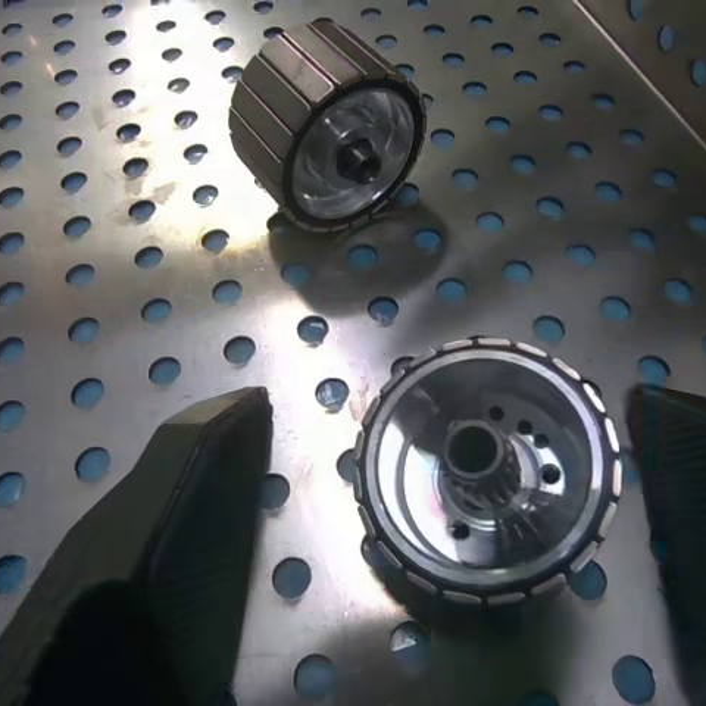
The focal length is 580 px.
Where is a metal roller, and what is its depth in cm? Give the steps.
Pixel: (327, 118)
Edge pixels: (248, 65), (396, 188)
Apparent size = sqrt((396 - 248)^2 + (188 - 65)^2) = 192 px
Physical size ≈ 3.9 cm
Distance from the camera = focal length * physical size / apparent size = 580 * 3.9 / 192 = 11.8 cm
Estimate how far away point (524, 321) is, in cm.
11.5
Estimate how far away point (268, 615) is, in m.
0.088
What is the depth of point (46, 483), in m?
0.100
